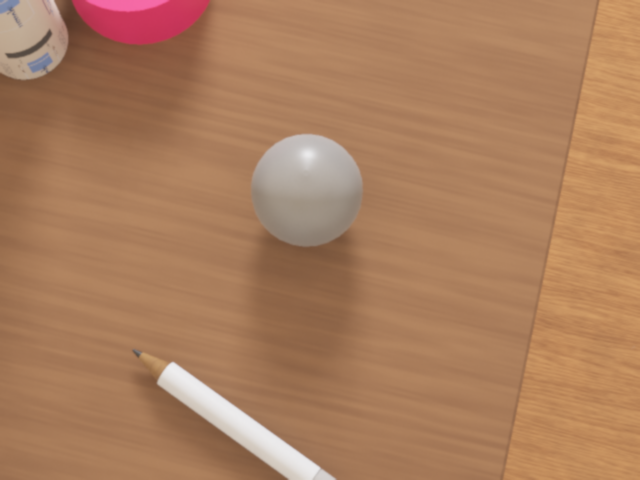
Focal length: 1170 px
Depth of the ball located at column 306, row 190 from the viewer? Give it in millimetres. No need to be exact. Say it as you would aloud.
Six hundred sixty-six millimetres

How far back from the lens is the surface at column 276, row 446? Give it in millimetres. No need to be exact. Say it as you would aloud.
Six hundred seventy-eight millimetres

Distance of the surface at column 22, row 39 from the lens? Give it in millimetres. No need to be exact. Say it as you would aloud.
Six hundred ninety-eight millimetres

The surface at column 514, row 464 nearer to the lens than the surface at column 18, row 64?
Nope

